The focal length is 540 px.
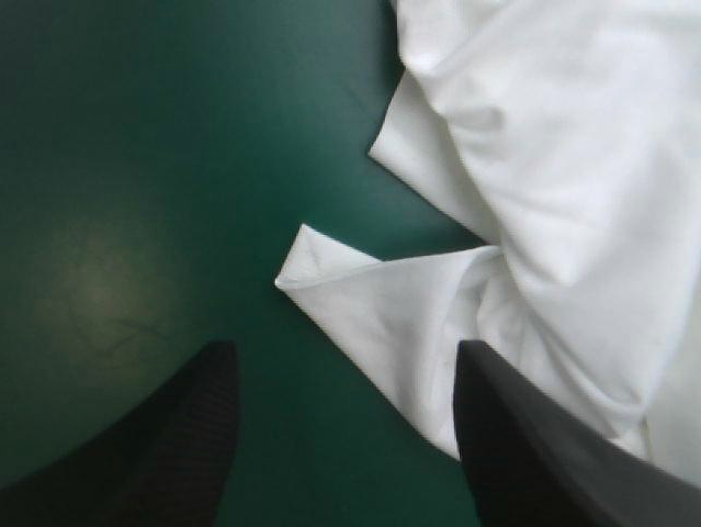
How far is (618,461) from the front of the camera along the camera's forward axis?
7.5 centimetres

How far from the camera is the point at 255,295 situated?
209mm

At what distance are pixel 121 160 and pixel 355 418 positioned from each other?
134 millimetres

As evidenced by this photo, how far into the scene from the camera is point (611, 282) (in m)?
0.197

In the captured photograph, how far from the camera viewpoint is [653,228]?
196 mm

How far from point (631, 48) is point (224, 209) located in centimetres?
15.8

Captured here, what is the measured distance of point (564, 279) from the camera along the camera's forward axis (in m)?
0.197

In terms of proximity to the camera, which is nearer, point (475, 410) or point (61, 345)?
point (475, 410)

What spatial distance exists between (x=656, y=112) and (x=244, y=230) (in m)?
0.156

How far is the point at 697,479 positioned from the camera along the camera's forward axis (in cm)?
22.2

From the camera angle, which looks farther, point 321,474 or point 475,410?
point 321,474

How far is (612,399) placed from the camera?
0.658 feet

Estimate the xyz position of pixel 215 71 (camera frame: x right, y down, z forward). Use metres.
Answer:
(-0.050, -0.071, 0.197)

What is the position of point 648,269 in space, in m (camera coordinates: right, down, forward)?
(0.106, 0.002, 0.196)

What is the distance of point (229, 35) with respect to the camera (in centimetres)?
19.5

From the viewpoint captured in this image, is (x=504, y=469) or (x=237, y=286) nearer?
(x=504, y=469)

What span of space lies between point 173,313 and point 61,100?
0.287 ft
